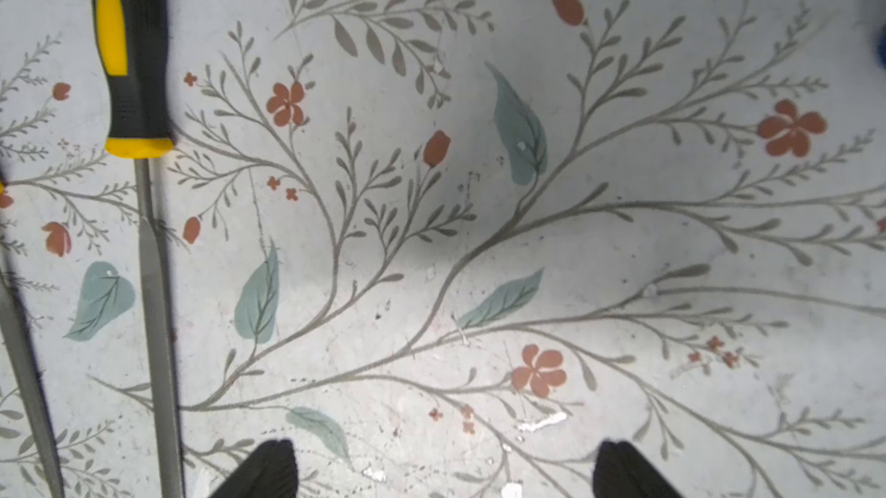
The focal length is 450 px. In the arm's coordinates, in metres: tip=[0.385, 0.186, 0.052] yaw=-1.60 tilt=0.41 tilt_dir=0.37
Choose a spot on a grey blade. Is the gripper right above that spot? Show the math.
Grey blade: at (1, 296)
Spot straight below the gripper: (476, 371)
Error right in the image ≈ -0.170 m
Error up in the image ≈ 0.014 m
Image right, in the arm's axes = (cos(yaw), sin(yaw)) = (cos(-1.60), sin(-1.60)) = (-0.029, -1.000)
Image up, in the arm's axes = (-sin(yaw), cos(yaw)) = (1.000, -0.029)
Move = error right * image right + error up * image up = -0.170 * (-0.029, -1.000) + 0.014 * (1.000, -0.029) = (0.019, 0.170) m
Goal = tip + move = (0.385, 0.186) + (0.019, 0.170) = (0.404, 0.356) m
Distance to move = sqrt(0.019^2 + 0.170^2) = 0.171 m
Lined up (within 0.02 m)? 0.171 >= 0.02, so no
